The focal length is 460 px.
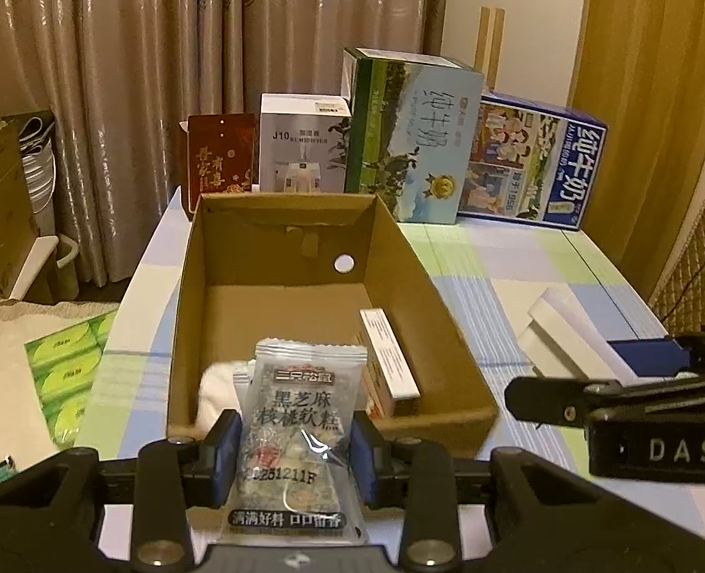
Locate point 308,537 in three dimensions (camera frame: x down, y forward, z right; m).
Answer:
(0.068, 0.113, -0.011)

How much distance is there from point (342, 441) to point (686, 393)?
11.0 centimetres

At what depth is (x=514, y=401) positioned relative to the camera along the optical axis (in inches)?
7.03

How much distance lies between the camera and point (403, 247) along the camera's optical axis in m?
0.464

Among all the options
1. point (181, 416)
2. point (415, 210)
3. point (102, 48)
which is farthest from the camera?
point (102, 48)

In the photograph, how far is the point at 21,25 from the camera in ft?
3.731

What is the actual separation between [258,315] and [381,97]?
0.365m

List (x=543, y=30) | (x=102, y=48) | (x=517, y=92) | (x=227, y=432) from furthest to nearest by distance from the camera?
(x=102, y=48) → (x=517, y=92) → (x=543, y=30) → (x=227, y=432)

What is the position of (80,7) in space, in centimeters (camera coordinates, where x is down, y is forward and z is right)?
(-97.2, 115.3, -88.1)

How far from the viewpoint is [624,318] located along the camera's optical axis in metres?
0.631

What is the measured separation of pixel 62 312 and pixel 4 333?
14.6 centimetres

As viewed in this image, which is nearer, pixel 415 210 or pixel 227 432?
pixel 227 432

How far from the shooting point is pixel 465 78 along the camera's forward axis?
63.9cm

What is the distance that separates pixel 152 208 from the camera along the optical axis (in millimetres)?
1657

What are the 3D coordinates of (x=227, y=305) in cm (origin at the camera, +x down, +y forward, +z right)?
(2.3, 54.2, -15.0)

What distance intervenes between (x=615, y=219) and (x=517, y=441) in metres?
0.795

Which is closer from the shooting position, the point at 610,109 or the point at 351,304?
the point at 351,304

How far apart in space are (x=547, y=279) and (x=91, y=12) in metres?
1.534

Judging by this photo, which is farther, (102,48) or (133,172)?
(133,172)

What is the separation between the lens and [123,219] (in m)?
1.606

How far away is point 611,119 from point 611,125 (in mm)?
13

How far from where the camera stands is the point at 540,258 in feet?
2.428

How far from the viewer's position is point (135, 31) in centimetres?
127.9
